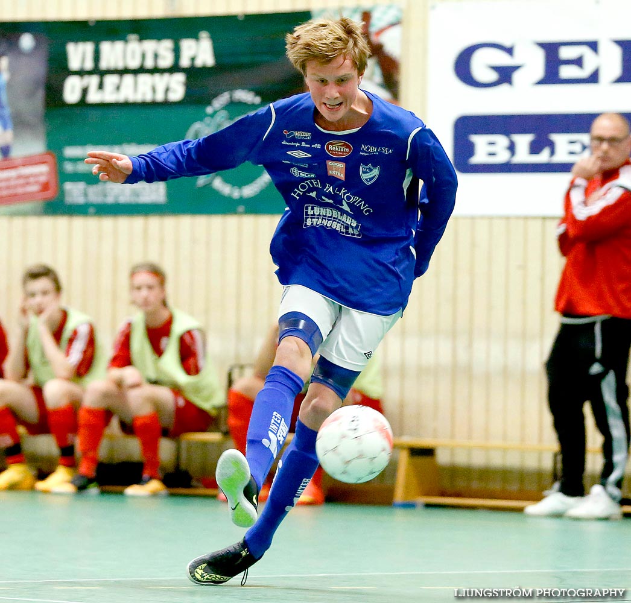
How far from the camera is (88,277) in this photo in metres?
16.1

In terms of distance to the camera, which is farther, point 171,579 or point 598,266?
point 598,266

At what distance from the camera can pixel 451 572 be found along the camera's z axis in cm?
779

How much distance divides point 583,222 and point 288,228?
5.12 metres

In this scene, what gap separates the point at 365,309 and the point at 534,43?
25.3 ft

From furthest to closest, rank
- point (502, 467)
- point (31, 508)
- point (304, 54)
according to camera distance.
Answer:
point (502, 467), point (31, 508), point (304, 54)

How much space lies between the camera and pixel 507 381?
14.6 m

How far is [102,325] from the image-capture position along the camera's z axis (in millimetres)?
15992

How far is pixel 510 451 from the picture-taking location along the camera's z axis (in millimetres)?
14406

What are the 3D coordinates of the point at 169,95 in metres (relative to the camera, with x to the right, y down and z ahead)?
(-1.08, -1.52, 15.83)

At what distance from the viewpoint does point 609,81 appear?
14250 mm

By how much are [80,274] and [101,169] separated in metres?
9.06

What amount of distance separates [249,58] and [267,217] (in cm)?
115

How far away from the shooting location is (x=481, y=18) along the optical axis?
14727 mm

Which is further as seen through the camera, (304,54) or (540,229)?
(540,229)

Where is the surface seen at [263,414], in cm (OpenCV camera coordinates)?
(-16, 34, 646)

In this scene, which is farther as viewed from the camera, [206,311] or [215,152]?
[206,311]

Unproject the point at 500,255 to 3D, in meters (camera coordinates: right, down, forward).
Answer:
(1.26, -0.31, 14.62)

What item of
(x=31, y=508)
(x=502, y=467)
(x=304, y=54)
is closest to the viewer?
(x=304, y=54)

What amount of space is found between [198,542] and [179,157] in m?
2.69

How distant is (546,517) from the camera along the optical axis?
41.1ft

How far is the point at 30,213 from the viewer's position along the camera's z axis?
53.8 ft

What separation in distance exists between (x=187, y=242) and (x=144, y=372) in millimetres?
1435
